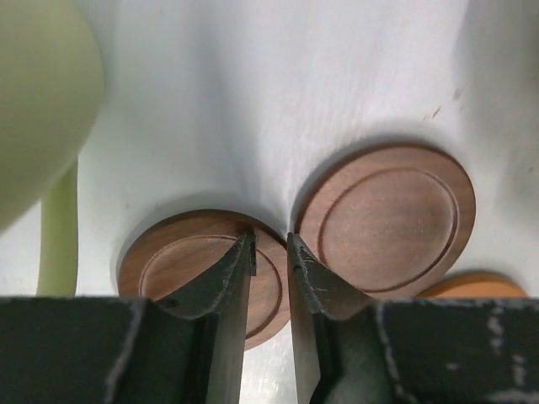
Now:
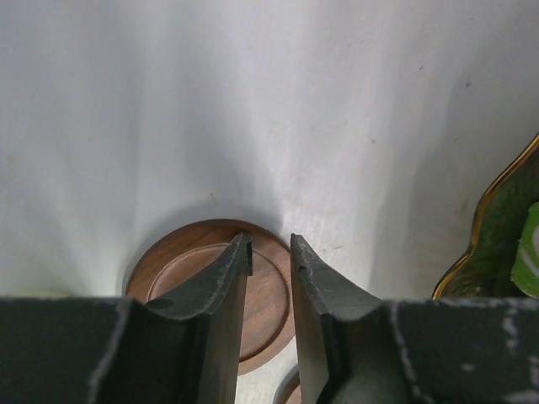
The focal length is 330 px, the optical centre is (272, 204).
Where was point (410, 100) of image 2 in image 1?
out of view
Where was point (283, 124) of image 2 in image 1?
out of view
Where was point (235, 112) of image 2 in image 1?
out of view
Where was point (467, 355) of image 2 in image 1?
on the gripper
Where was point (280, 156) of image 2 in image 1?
out of view
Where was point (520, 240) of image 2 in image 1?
out of view
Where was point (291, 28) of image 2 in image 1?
out of view
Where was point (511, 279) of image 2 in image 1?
out of view
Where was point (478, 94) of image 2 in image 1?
out of view
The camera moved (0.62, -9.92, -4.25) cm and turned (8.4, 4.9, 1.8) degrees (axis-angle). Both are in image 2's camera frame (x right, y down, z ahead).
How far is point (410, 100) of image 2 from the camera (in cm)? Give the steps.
Match in image 1: out of view, so can't triangulate
Depth by eye ≈ 16.1 cm
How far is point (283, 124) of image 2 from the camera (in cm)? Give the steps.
Match in image 1: out of view, so can't triangulate
Depth by eye ≈ 15.2 cm
